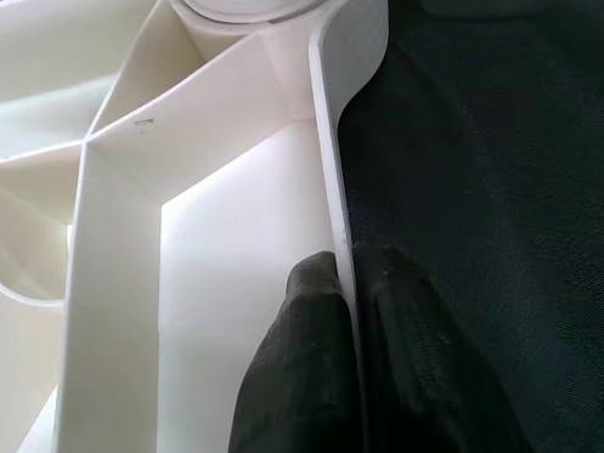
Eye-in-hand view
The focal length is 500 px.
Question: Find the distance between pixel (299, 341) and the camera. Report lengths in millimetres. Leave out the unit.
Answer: 66

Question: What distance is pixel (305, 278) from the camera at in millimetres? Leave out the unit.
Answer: 80

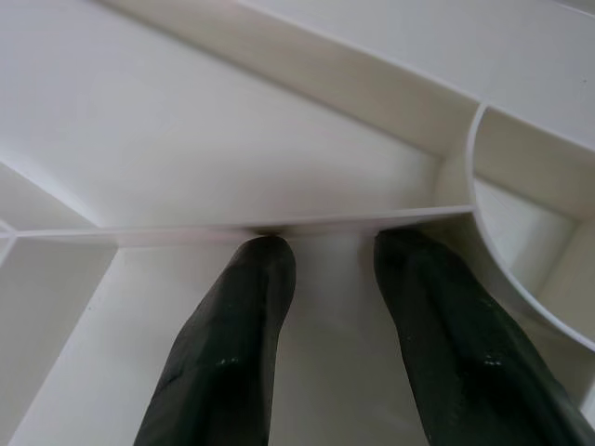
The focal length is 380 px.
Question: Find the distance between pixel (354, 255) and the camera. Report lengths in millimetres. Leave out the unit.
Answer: 113

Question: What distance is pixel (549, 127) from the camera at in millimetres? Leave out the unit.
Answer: 87

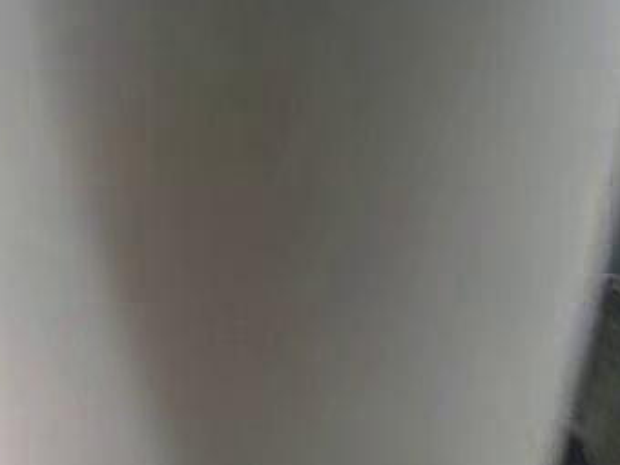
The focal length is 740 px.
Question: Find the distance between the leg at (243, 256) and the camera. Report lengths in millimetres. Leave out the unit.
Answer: 46

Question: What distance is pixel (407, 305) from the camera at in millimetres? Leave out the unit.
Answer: 50

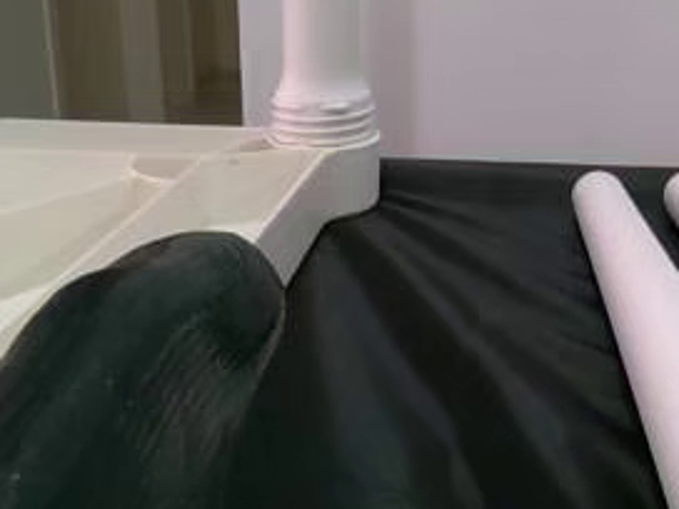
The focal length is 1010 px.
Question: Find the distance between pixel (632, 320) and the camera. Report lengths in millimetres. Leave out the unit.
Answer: 351

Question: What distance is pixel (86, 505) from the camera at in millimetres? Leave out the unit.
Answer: 68

